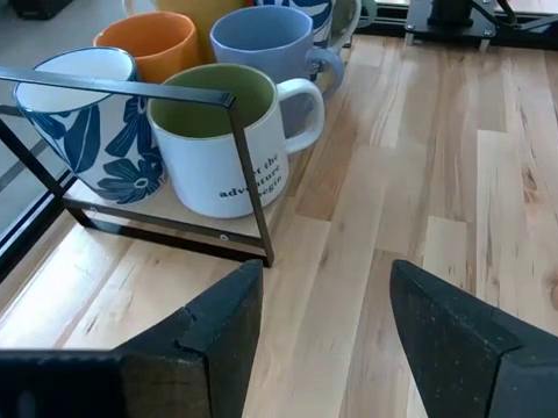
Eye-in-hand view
Prompt: distance from camera to point <421, 348>? Reply in plain English.
Response: The estimated depth of point <421, 348> from the camera is 0.085 m.

Prompt: Figure out whether point <421, 215> or point <355, 156> is nearer the camera. Reply in plain English.
Response: From the camera's viewpoint, the closer of point <355, 156> and point <421, 215> is point <421, 215>.

Prompt: between point <230, 382> and point <74, 167> which is further from camera
Reply in plain English.
Response: Between point <230, 382> and point <74, 167>, the more distant from the lens is point <74, 167>.

Prompt: Measure point <91, 301> to point <74, 167>, straight line. Reply in plain English.
Response: The actual distance between point <91, 301> and point <74, 167> is close to 0.117 m.

Prompt: What distance is point <521, 242> from the camera at? Reply in plain English.
Response: Looking through the camera, point <521, 242> is about 0.324 m away.

Prompt: depth of point <91, 301>
Reply in plain English.
Response: From where the picture was taken, point <91, 301> is about 0.329 m away.

Prompt: Checking: how far is point <521, 242> from point <355, 156>? Reply in plain English.
Response: Measured point to point, point <521, 242> and point <355, 156> are 0.183 m apart.

Prompt: How long would a straight line from point <421, 215> to point <421, 348> be? Reply in plain English.
Response: In the real scene, point <421, 215> and point <421, 348> are separated by 0.290 m, point to point.

